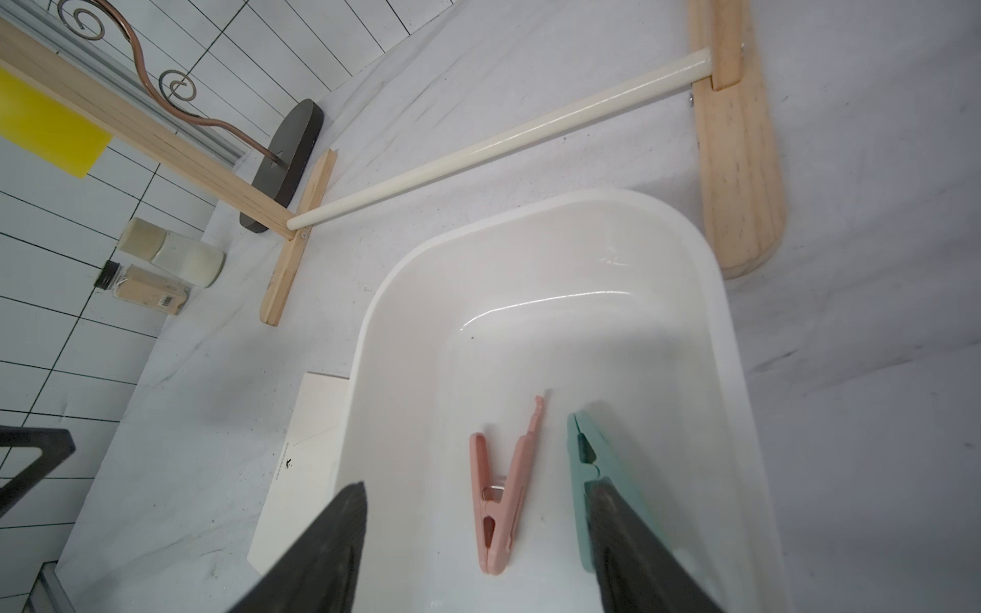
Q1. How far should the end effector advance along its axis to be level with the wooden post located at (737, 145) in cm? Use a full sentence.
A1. To be level with the wooden post located at (737, 145), the gripper must still advance 11.9 centimeters.

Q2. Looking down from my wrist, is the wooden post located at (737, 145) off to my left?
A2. No.

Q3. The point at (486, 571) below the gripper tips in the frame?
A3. Yes.

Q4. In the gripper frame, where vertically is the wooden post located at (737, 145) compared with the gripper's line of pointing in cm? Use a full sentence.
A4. Seen from the wrist camera, the wooden post located at (737, 145) sits off the gripper axis vertically, at 7.9 centimeters up.

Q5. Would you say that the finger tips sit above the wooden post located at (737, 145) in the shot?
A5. No.

